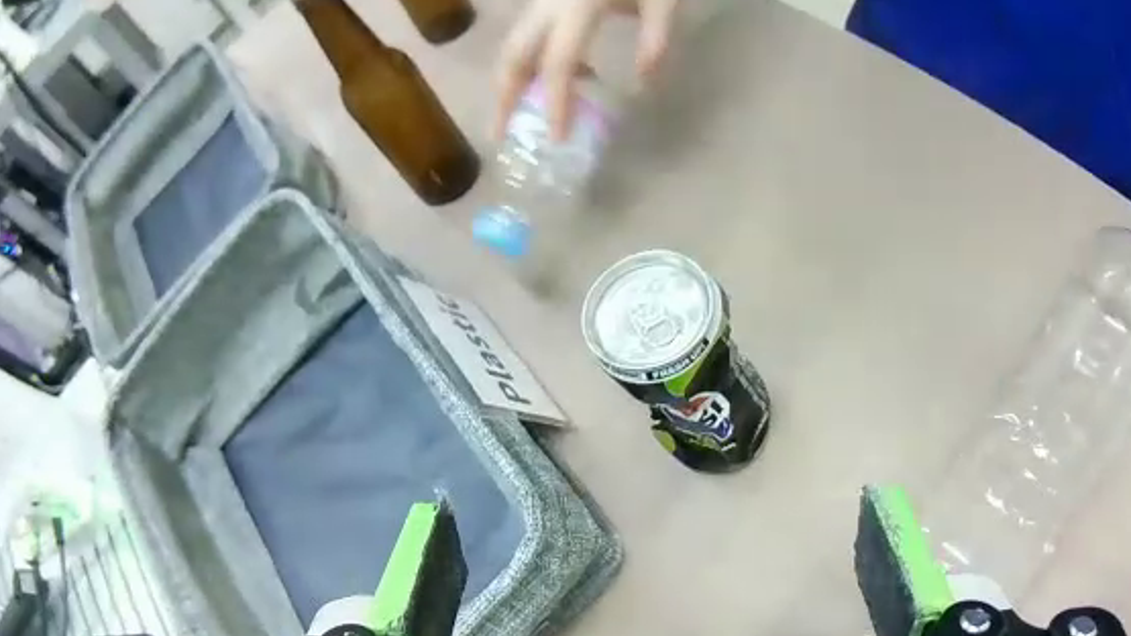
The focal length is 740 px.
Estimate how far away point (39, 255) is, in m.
1.595
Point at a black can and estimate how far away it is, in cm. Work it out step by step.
Location: (657, 314)
Edges: (638, 396), (730, 326)
Size in the image = √((730 − 638)² + (396 − 326)²) = 116 px
Real size ≈ 4.6 cm
Distance = focal length × real size ÷ size in the image = 740 × 4.6 ÷ 116 = 29.3 cm
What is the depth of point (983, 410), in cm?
36.1
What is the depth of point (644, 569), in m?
0.369
